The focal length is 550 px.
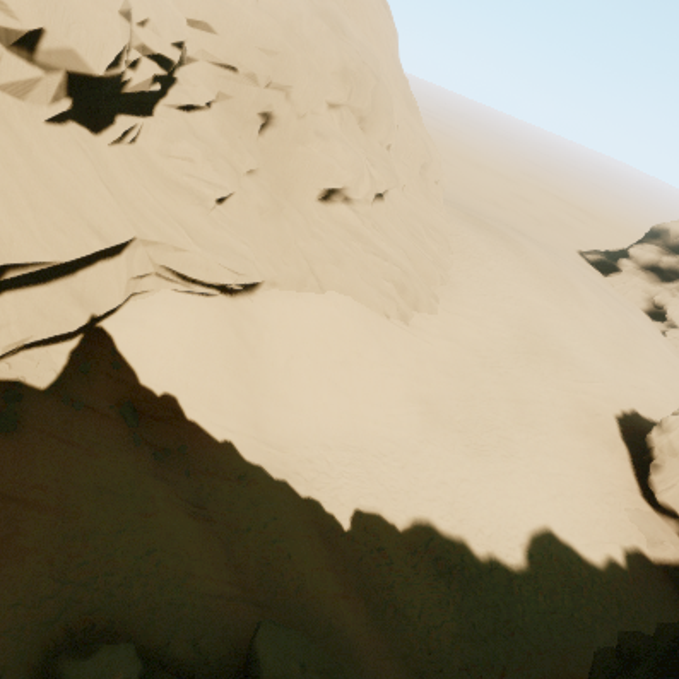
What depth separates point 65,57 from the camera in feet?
35.5

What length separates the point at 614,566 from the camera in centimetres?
2761

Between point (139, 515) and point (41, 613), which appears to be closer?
point (41, 613)

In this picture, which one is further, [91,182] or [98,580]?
[91,182]

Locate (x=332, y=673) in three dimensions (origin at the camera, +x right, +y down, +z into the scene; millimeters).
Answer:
(-246, 6632, 12363)

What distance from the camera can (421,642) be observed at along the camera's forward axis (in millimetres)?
19381

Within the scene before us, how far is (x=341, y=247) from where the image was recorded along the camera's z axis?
2534 cm

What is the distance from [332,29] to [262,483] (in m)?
18.9

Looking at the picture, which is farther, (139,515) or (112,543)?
(139,515)

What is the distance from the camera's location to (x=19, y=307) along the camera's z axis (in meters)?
13.2

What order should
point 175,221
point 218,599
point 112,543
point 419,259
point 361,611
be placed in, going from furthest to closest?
1. point 419,259
2. point 361,611
3. point 175,221
4. point 218,599
5. point 112,543

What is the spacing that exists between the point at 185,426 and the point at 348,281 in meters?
10.5

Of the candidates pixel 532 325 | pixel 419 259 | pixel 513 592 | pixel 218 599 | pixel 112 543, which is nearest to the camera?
pixel 112 543

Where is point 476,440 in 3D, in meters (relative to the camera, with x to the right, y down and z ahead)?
(6.34, 4.54, 28.01)

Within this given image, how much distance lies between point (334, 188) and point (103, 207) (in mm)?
12861

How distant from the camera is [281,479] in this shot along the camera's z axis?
20.1 metres

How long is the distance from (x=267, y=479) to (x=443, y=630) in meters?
7.60

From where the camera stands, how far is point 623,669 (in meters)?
11.4

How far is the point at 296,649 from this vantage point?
1230 cm

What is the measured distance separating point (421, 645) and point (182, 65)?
20239mm

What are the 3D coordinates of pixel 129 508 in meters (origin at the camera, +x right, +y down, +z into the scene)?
(-5.48, 4.25, 14.43)

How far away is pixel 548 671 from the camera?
2079 cm

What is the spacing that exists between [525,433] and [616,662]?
62.7ft
